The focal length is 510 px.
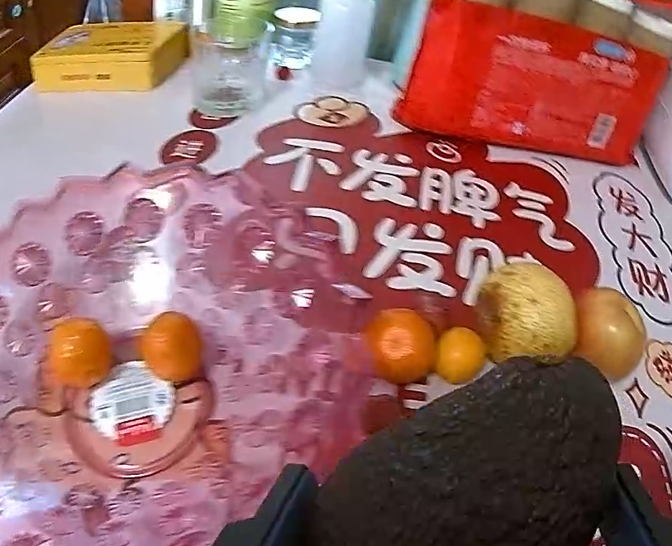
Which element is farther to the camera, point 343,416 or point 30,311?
point 30,311

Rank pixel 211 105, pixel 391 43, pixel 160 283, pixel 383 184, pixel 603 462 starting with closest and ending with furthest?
pixel 603 462 < pixel 160 283 < pixel 383 184 < pixel 211 105 < pixel 391 43

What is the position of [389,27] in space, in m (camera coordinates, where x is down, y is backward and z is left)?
(-0.336, -0.637, -0.056)

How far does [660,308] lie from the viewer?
15.28 inches

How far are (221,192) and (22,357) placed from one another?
171 mm

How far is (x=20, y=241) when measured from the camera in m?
0.299

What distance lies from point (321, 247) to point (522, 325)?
0.417 ft

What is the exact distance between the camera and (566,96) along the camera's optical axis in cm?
47.1

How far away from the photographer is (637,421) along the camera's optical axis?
0.307 m

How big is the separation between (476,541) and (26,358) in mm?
312

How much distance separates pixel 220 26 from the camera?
552 mm

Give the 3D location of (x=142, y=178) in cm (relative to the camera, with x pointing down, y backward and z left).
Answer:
(-6.7, -33.2, 13.5)

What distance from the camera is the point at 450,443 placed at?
8.9 centimetres

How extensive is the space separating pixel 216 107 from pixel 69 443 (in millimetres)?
360

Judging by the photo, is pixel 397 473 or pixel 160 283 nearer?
pixel 397 473

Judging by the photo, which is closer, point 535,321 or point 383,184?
point 535,321

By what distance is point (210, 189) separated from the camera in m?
0.331

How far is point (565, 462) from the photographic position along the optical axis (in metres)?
0.083

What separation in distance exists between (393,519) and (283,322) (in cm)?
22.2

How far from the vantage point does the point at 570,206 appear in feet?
1.545

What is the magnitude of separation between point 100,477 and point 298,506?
21.5cm

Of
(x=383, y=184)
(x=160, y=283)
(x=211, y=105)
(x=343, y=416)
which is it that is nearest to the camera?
(x=343, y=416)

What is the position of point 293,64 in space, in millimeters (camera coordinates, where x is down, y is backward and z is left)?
(-254, -590, 61)
